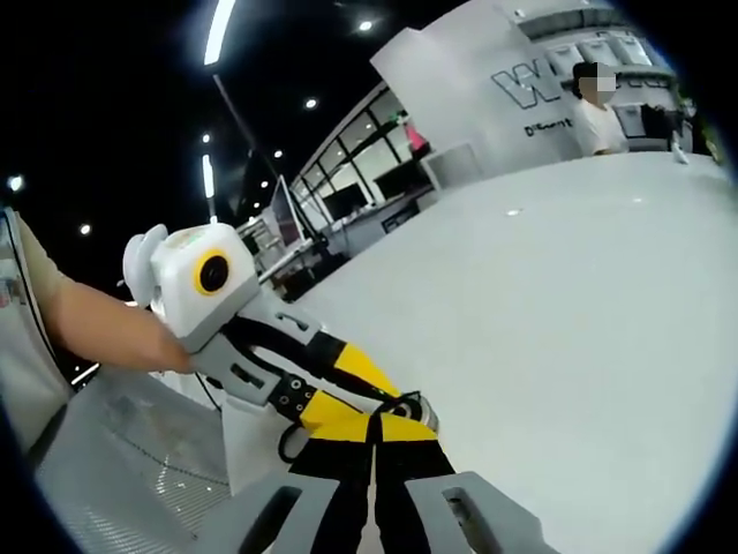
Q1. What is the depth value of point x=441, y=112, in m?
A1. 1.838 metres

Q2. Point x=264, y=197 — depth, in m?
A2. 4.272 metres

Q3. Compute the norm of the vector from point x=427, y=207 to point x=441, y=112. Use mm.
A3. 1033 millimetres

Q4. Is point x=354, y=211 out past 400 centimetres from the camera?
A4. nope

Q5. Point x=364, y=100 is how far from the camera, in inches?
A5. 103.6 inches

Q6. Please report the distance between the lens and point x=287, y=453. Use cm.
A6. 16.7 centimetres

